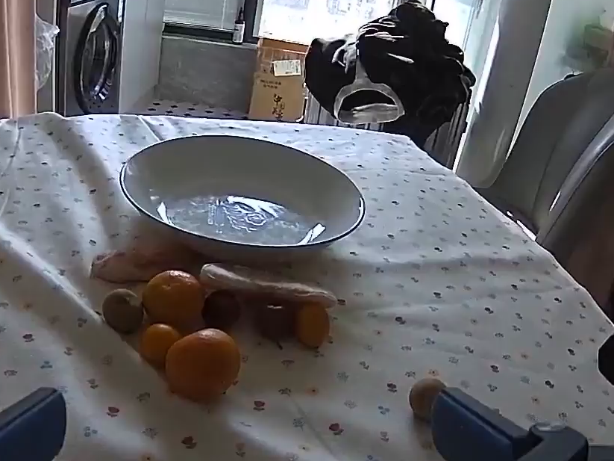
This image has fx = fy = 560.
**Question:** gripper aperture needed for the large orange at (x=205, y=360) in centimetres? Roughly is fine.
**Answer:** 4 cm.

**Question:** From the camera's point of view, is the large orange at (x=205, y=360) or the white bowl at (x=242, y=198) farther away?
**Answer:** The white bowl.

